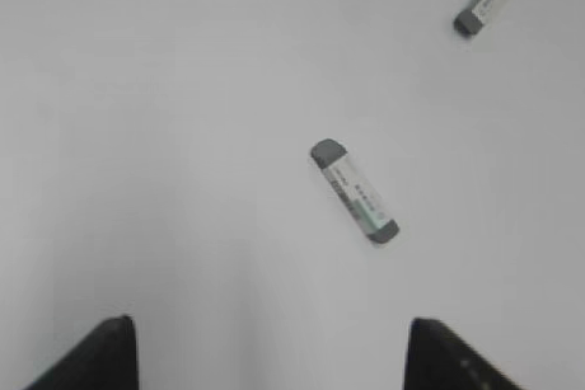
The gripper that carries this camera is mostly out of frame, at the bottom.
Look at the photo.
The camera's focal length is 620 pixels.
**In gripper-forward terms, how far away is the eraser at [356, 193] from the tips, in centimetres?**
About 21.9 cm

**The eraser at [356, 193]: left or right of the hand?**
Right

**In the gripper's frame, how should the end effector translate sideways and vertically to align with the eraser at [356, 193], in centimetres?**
Right: 5.0 cm, down: 4.5 cm

